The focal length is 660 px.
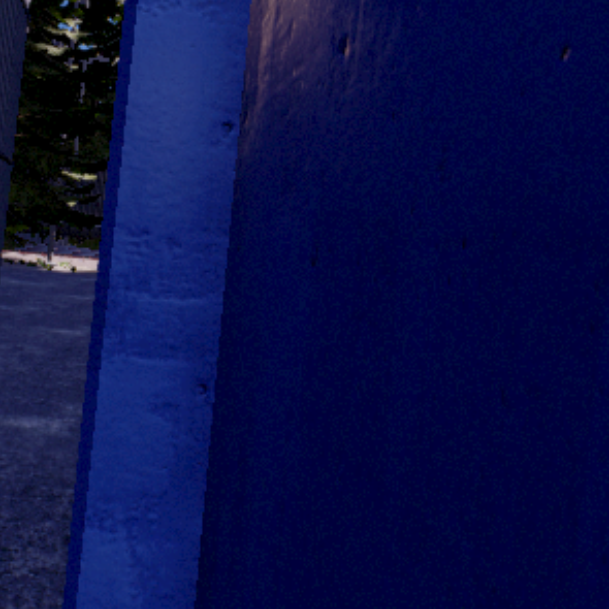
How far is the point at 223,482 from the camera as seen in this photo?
236 centimetres

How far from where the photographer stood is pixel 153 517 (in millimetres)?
2631

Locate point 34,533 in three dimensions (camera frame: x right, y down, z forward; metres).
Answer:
(-1.53, 1.27, 3.72)

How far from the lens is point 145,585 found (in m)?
2.66

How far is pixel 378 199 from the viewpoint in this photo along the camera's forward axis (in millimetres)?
1230

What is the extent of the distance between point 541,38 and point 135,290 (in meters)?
1.96

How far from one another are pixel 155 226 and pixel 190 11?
862 mm

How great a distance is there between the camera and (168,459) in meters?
2.62

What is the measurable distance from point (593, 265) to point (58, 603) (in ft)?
10.3

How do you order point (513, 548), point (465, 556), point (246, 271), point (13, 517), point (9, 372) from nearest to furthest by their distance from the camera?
point (513, 548) → point (465, 556) → point (246, 271) → point (13, 517) → point (9, 372)

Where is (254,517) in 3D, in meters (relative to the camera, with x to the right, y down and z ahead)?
(-0.15, 0.57, 1.94)

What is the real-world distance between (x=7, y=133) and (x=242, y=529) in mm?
11561

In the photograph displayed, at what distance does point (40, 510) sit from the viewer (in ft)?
13.1

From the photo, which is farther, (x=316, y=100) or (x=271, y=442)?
(x=271, y=442)

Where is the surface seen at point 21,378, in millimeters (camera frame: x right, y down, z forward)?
(-3044, 801, 6871)

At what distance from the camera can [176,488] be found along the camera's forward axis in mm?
2644

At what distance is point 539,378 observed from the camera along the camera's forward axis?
2.64 ft

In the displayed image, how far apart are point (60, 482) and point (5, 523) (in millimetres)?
693

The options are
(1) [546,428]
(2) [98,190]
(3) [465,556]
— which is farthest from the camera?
(2) [98,190]

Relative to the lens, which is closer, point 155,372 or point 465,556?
point 465,556

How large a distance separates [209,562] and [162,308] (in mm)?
908

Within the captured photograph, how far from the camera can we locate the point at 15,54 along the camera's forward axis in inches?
445

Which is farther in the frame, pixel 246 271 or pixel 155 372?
pixel 155 372
